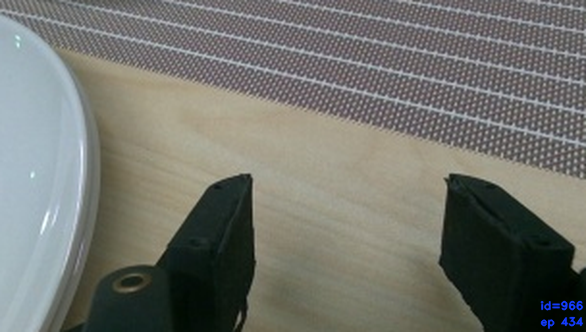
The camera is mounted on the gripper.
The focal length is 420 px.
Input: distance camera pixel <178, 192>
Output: Estimated at 136 mm.
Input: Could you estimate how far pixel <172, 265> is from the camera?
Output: 69 mm.
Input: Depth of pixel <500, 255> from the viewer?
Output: I'd say 70 mm.
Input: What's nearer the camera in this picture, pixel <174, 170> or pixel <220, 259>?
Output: Pixel <220, 259>.
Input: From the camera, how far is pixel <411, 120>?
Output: Close to 139 mm.
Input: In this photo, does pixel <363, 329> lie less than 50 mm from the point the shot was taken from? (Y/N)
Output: N
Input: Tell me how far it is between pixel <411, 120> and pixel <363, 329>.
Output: It's about 69 mm.
